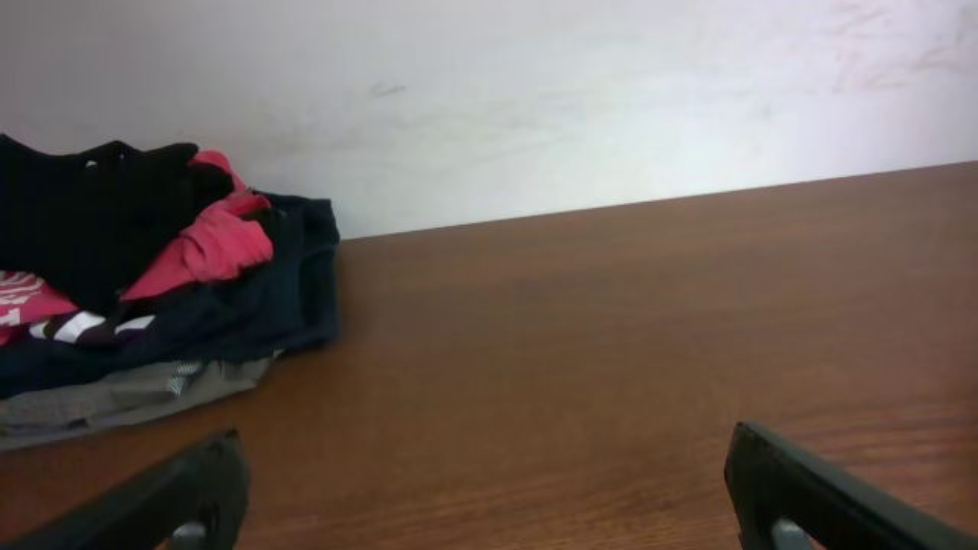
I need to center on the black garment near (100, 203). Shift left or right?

Left

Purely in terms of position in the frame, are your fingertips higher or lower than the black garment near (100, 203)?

Lower

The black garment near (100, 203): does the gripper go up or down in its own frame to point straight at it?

Down

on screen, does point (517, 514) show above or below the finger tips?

Below

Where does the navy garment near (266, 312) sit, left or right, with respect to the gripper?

Left

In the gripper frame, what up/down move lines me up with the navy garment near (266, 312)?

4.7 inches down

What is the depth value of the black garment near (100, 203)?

14.4 inches

